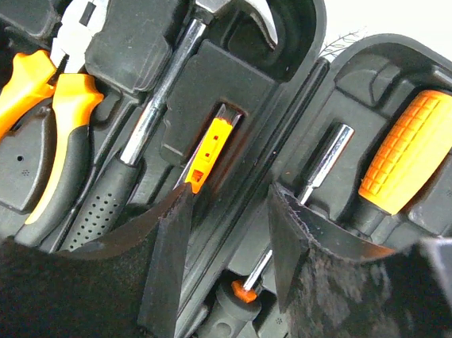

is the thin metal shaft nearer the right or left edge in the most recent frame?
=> right
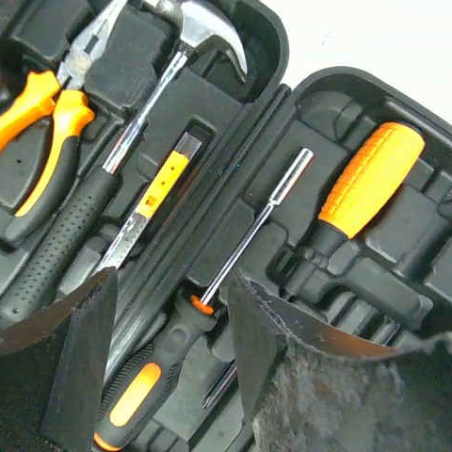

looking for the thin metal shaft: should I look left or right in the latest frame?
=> right
